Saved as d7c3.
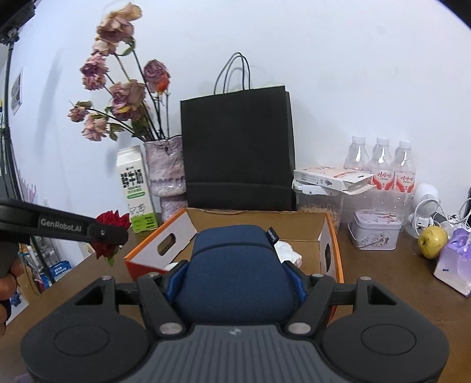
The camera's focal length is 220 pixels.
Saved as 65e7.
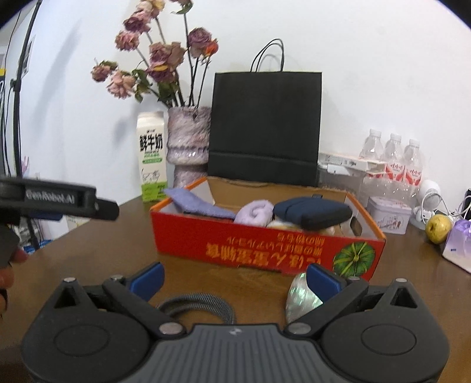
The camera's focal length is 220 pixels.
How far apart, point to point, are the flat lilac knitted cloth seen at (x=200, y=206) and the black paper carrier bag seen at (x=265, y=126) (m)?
0.240 meters.

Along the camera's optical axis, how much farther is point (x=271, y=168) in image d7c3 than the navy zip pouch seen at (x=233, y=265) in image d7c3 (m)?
0.321 meters.

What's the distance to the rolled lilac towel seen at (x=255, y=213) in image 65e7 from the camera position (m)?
0.334 meters.

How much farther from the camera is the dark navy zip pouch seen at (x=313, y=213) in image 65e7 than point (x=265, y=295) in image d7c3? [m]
0.147 meters.

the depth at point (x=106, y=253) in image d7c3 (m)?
0.190 meters.

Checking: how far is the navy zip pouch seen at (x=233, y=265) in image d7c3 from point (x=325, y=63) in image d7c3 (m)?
0.517 meters.

